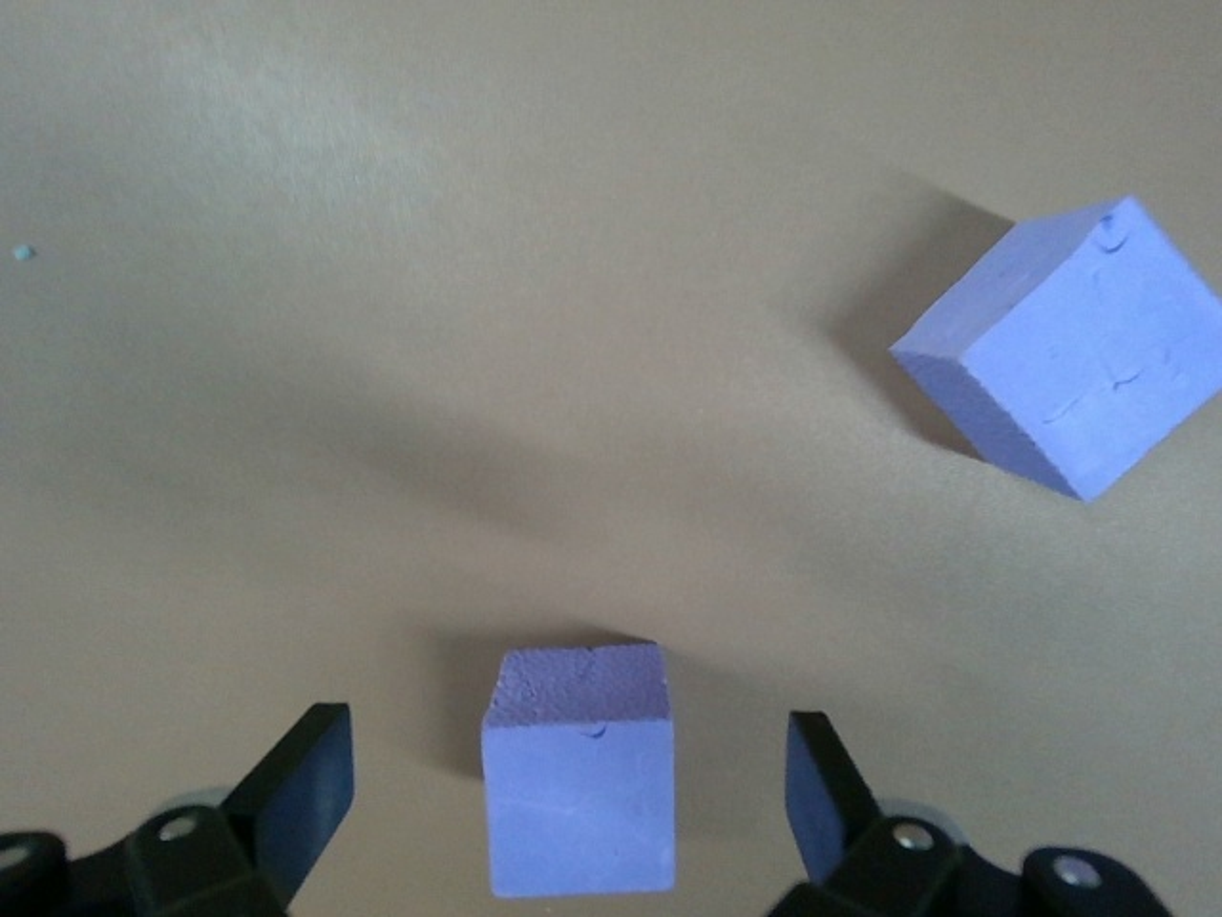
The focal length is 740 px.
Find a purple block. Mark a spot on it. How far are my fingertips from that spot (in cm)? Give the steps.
Where the fingertips would meet: pixel (570, 746), depth ~ 16.4 cm
Purple block: pixel (1072, 348), depth ~ 20.4 cm
Forward = object depth - fingertip depth = 20.4 - 16.4 = 4.0 cm
Right of the fingertips ~ 13.6 cm
Down from the fingertips ~ -9.5 cm
Straight-line distance = sqrt(forward**2 + right**2 + down**2) = sqrt(4.0**2 + 13.6**2 + (-9.5)**2) = 17.1 cm
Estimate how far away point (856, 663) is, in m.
0.284
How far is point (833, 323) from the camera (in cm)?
26.1
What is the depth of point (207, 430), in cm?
26.8
